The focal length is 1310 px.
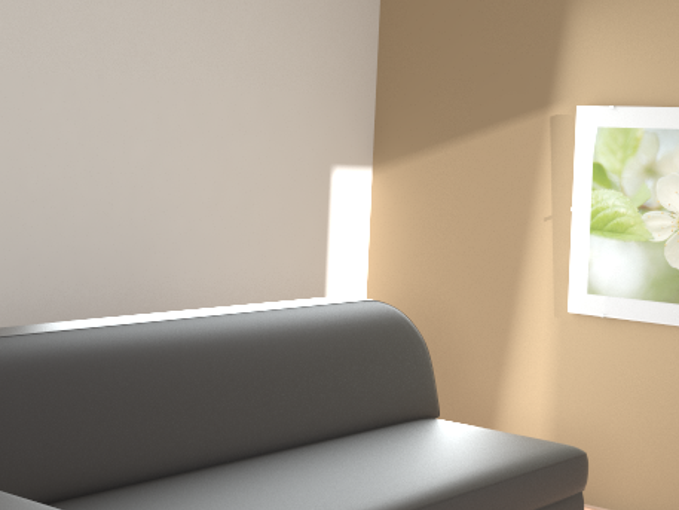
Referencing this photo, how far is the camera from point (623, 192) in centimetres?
500

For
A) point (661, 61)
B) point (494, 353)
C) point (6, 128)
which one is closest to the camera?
point (6, 128)

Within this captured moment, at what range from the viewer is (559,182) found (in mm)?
5199

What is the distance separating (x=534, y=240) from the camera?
5281mm

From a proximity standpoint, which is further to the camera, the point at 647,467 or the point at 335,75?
the point at 335,75

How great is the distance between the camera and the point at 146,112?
15.4ft

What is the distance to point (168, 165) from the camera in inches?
189

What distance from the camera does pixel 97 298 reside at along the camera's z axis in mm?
4581

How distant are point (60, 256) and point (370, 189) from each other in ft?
5.73

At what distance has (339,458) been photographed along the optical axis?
145 inches

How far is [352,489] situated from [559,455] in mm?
834

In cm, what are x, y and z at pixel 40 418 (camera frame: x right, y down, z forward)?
(-71, 39, 315)

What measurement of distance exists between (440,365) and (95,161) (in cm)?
184

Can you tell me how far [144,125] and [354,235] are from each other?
1334 mm

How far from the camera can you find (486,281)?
5426mm

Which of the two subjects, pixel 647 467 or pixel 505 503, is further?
pixel 647 467

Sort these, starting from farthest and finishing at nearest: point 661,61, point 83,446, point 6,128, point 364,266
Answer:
point 364,266, point 661,61, point 6,128, point 83,446

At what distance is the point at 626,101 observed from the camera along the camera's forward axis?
5.01 meters

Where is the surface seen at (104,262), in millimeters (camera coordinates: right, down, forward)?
(-822, 24, 4595)

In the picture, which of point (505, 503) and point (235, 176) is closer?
point (505, 503)

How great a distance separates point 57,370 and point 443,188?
8.58ft

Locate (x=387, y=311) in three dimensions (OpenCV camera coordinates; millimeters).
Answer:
(160, 189, 4415)

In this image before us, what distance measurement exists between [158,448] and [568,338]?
228 cm
